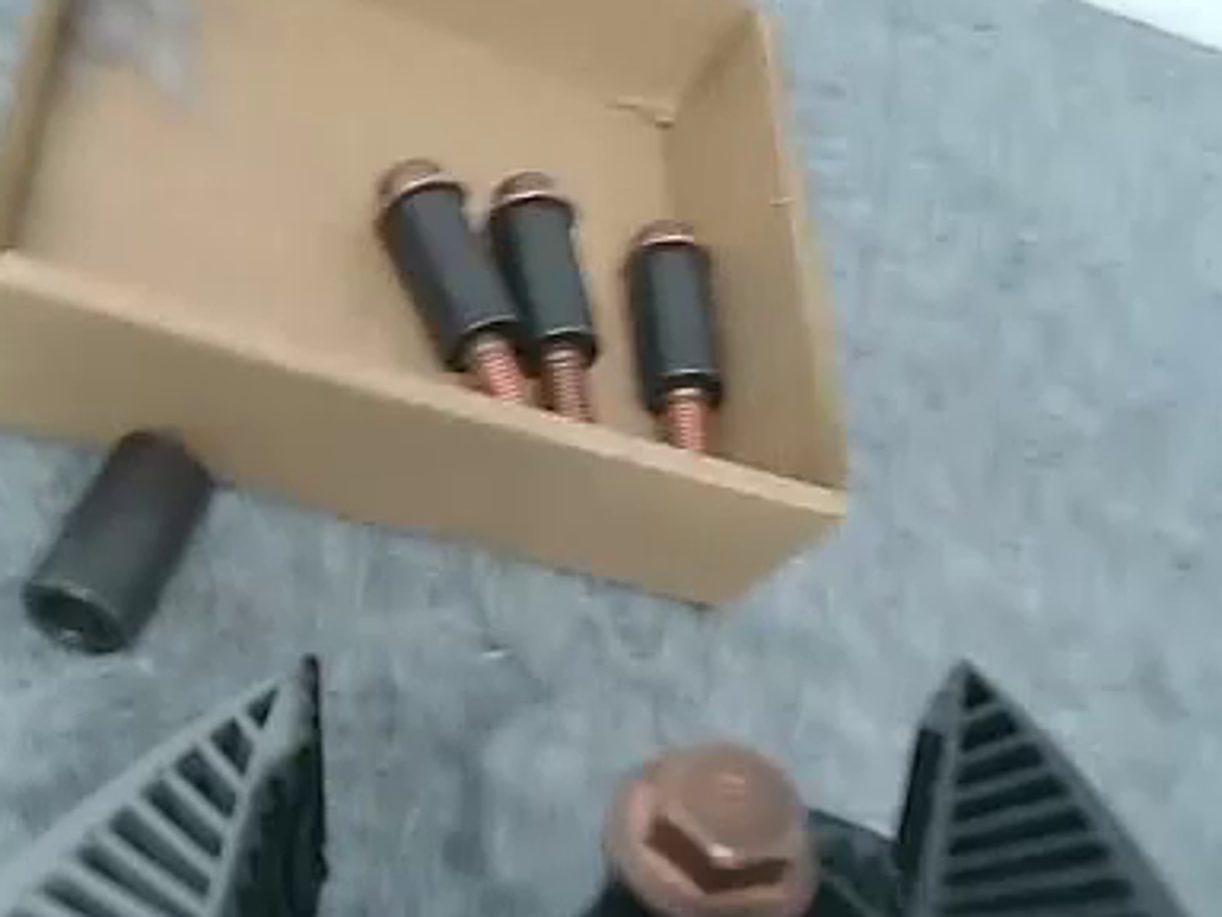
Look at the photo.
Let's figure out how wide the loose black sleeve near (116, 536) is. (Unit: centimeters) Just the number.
1.9
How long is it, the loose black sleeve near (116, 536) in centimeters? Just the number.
3.9
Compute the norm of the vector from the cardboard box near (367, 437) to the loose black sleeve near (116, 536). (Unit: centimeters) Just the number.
4.5
